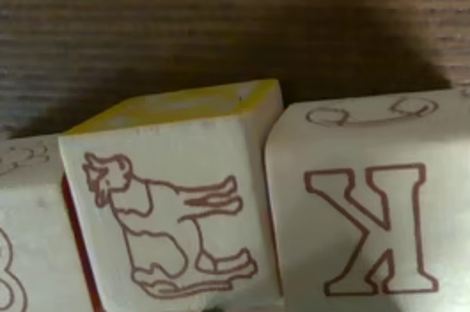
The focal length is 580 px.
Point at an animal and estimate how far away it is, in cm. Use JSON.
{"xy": [156, 208], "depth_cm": 8.5}
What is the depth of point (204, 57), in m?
0.110
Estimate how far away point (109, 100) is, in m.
0.115
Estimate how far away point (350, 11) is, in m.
0.104
